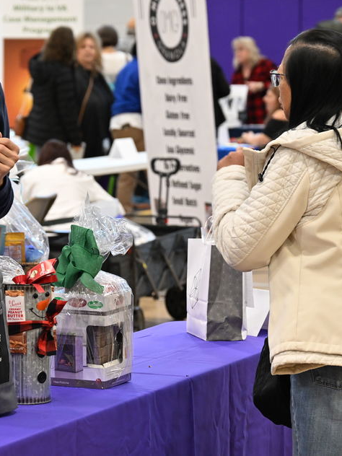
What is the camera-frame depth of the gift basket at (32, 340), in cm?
544.3
